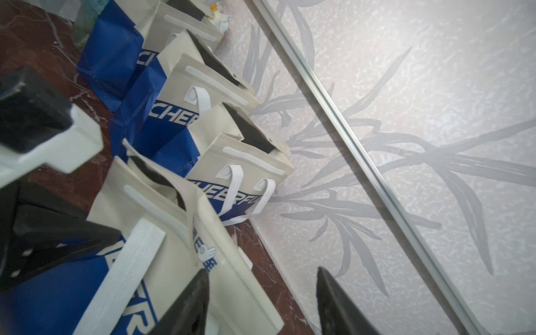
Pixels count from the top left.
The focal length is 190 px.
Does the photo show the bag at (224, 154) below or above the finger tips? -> above
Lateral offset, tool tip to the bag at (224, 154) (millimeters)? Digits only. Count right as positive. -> -55
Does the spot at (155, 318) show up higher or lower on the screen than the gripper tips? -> lower
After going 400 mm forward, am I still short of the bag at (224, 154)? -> no
